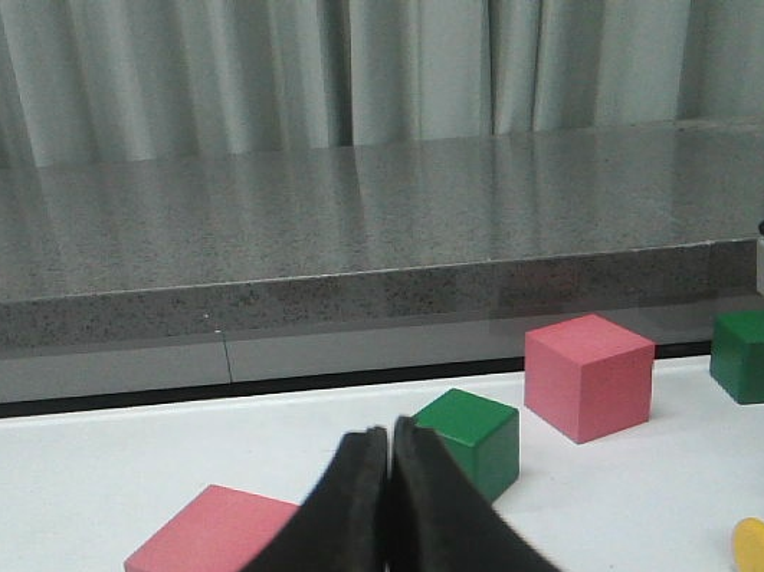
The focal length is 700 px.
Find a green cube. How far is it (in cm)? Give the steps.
Position in the image: (478, 427)
Edge pixels: (444, 392), (518, 473)
Size in pixels = sqrt((518 - 444)^2 + (473 - 392)^2) = 110 px
Physical size: about 6.6 cm
Distance from the camera = focal length * physical size / size in pixels = 700 * 6.6 / 110 = 42.0 cm
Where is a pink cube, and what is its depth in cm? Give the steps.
Position in the image: (586, 365)
Edge pixels: (525, 378), (651, 378)
Size in pixels = 651 - 525 = 126 px
Physical size: about 8.2 cm
Distance from the camera = focal length * physical size / size in pixels = 700 * 8.2 / 126 = 45.6 cm
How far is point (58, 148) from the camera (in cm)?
108.0
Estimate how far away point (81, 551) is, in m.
0.409
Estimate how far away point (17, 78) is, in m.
1.025
